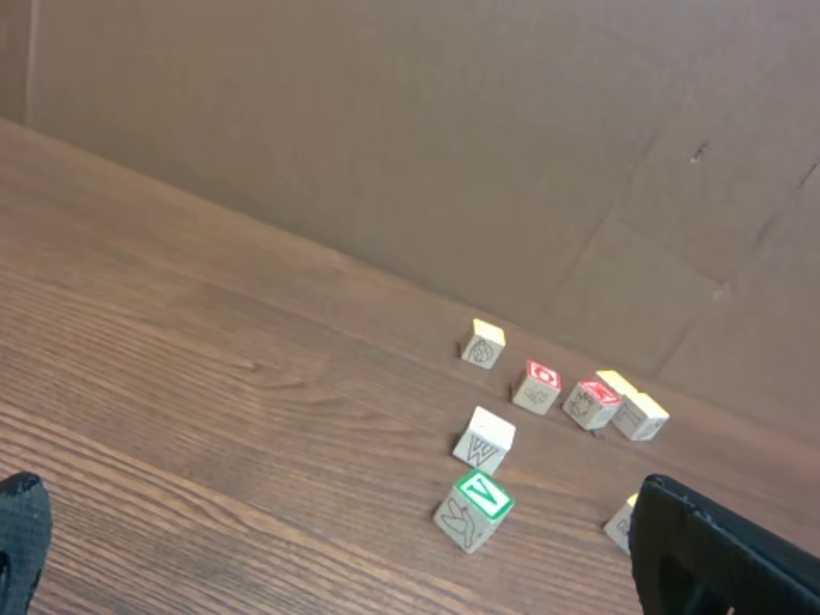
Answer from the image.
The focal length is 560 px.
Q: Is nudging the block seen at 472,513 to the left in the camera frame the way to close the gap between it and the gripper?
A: yes
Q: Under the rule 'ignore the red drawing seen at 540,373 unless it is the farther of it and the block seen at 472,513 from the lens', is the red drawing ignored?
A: no
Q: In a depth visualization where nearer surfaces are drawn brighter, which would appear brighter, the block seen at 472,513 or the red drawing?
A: the block
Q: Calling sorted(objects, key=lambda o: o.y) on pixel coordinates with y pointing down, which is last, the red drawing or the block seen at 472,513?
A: the block
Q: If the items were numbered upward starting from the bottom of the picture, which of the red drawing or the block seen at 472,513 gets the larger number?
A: the red drawing
